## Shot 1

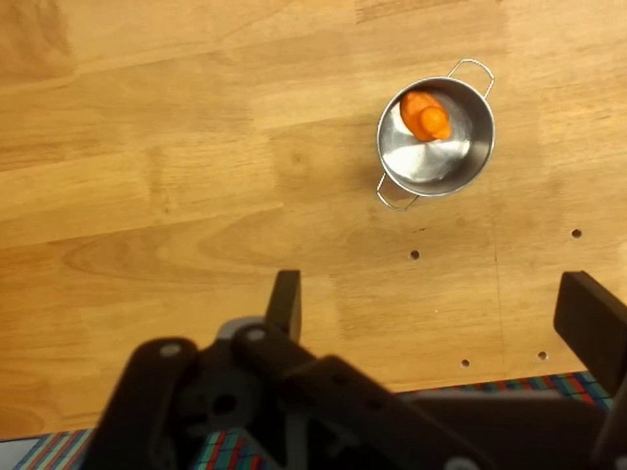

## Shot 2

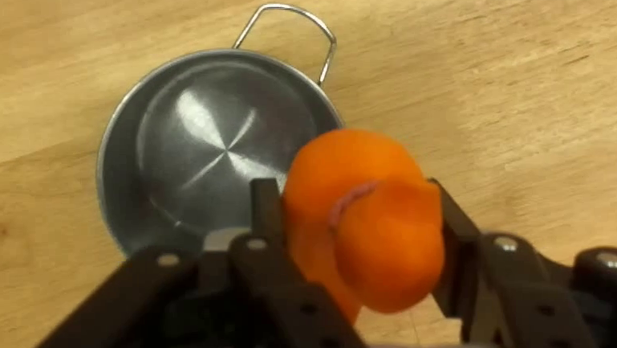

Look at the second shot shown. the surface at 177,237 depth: 0.262 meters
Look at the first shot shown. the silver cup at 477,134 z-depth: 0.420 meters
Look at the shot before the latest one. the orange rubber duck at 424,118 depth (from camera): 0.413 meters
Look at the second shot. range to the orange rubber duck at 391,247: 0.140 meters
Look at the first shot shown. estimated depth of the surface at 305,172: 0.469 meters
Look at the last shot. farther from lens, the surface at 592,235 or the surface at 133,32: The surface at 592,235
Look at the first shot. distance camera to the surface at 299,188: 0.474 meters
